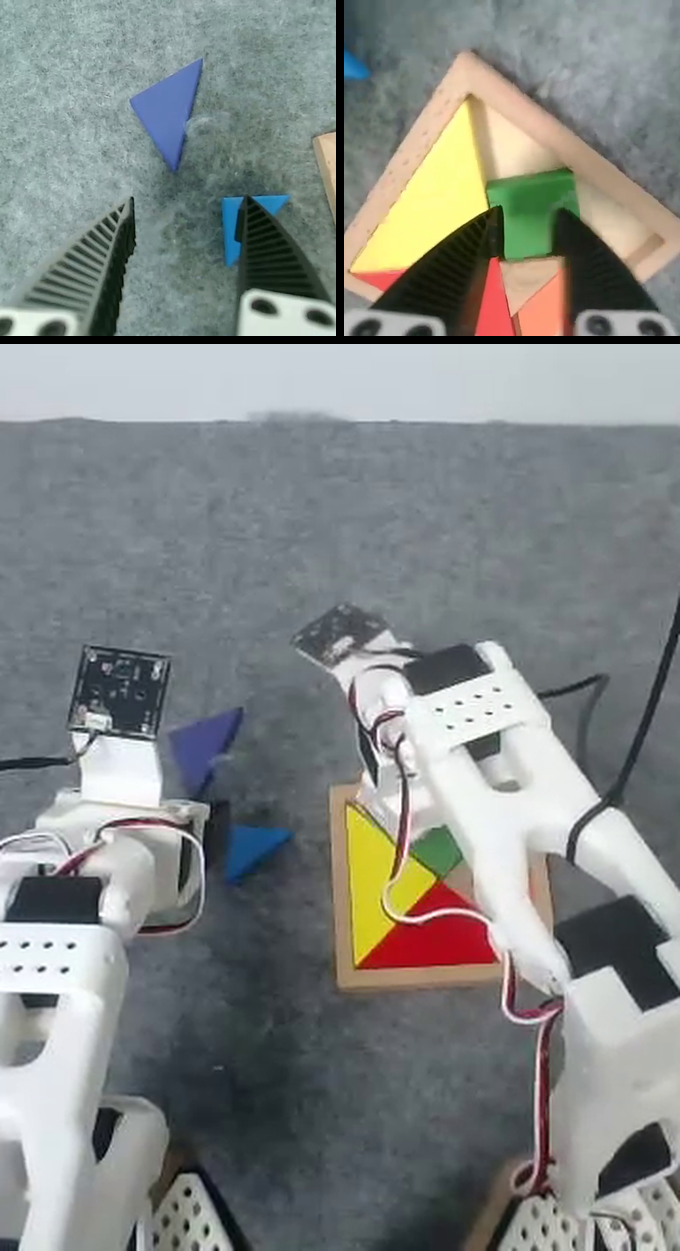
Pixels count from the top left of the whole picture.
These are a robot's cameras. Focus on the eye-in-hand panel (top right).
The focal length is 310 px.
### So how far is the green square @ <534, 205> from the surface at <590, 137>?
3.5 cm

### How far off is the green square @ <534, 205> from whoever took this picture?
12.8 cm

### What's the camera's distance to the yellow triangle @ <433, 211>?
13.1 cm

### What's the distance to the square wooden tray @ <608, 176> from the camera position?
12.3 cm

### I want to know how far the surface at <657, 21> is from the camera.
10.5 cm

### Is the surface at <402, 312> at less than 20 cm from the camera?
yes

